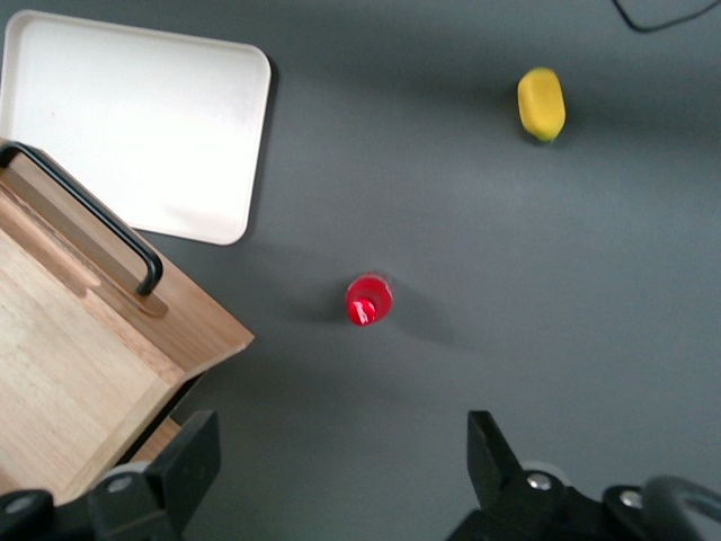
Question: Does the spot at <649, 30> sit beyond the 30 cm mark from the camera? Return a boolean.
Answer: true

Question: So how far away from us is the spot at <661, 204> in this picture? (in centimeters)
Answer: approximately 56.4 cm

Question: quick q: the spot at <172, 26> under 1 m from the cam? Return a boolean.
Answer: true

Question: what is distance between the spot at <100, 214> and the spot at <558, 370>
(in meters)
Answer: approximately 0.565 m

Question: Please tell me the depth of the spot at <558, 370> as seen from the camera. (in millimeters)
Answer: approximately 591 mm

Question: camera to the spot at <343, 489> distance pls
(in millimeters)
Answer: approximately 628 mm

